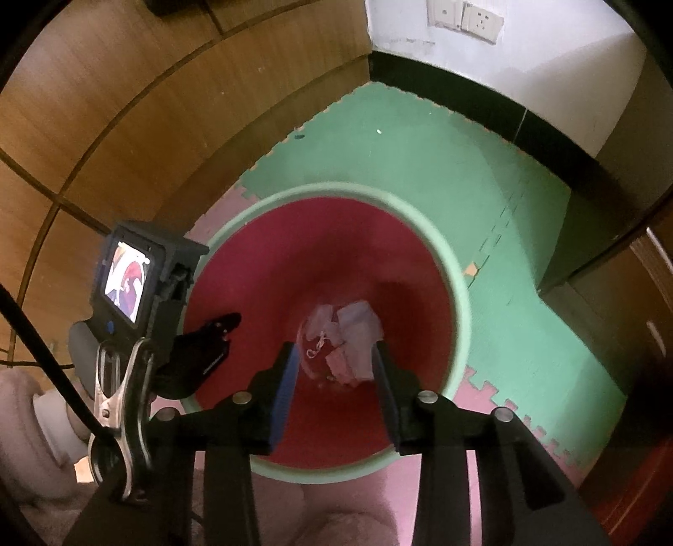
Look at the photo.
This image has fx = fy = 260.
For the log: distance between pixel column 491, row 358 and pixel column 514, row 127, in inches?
21.8 inches.

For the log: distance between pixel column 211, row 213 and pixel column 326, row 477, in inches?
23.3 inches.

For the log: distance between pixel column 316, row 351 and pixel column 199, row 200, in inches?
17.1 inches.

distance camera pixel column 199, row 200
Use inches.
20.5 inches.

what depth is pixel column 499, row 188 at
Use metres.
0.457 metres.

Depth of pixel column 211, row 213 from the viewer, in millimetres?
558 millimetres.

